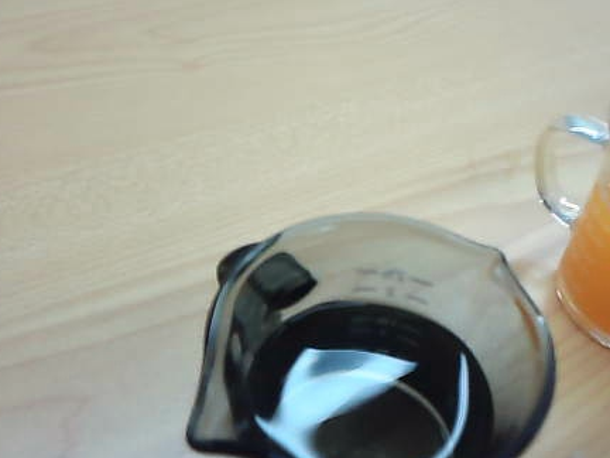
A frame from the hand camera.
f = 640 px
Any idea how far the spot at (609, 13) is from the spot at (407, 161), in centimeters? 20.4
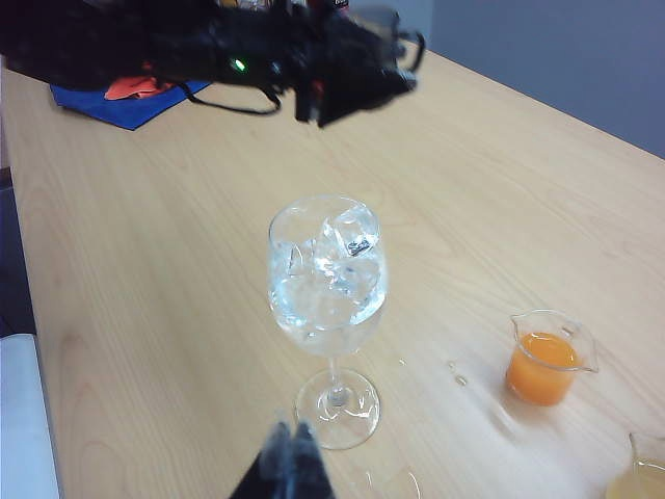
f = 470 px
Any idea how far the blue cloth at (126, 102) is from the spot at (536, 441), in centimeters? 82.8
